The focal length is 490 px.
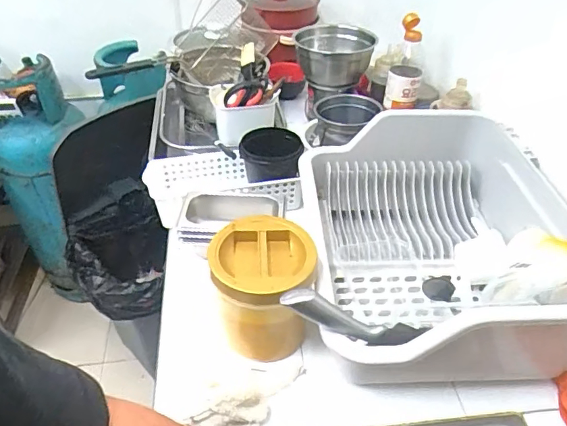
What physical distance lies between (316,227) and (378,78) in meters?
0.372

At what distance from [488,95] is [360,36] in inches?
12.56

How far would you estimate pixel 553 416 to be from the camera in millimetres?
625

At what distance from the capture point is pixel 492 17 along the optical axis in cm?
103.3

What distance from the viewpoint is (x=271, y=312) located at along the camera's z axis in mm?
615

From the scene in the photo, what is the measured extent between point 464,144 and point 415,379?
0.403 m

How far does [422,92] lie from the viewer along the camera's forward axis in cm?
97.5

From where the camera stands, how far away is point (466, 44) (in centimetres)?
100.4

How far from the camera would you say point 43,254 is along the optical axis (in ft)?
5.513

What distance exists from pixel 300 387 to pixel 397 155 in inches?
16.96

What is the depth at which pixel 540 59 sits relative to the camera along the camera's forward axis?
1109 millimetres

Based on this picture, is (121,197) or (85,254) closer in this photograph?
(85,254)

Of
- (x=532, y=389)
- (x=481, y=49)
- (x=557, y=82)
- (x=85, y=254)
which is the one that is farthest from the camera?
(x=85, y=254)

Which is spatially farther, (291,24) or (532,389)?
(291,24)

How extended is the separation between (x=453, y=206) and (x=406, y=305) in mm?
256

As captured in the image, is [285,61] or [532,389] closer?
[532,389]

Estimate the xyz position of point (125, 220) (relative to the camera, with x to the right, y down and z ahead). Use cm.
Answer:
(-47.7, 2.3, 146.9)

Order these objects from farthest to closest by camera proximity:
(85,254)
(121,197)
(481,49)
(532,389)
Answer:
(121,197)
(85,254)
(481,49)
(532,389)

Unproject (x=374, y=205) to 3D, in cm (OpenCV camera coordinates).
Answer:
(16.9, -1.4, 90.4)

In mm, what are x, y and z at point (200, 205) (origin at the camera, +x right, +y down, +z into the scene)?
(-146, -12, 851)

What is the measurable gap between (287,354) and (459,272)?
293 millimetres

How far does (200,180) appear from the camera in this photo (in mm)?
976

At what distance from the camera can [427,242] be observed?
803 millimetres
